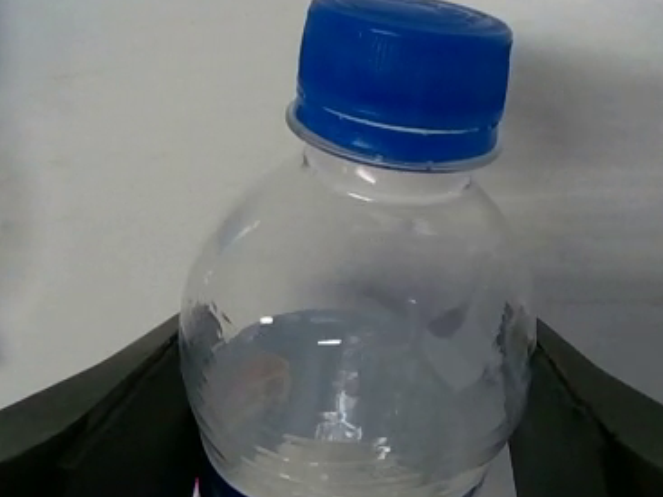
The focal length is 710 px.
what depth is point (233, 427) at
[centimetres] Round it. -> 11
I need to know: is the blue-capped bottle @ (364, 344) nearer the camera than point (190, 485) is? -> yes
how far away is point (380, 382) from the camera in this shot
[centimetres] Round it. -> 10
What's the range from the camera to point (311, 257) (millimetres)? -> 105
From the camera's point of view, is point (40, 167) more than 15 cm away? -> yes
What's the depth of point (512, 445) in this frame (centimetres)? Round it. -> 14
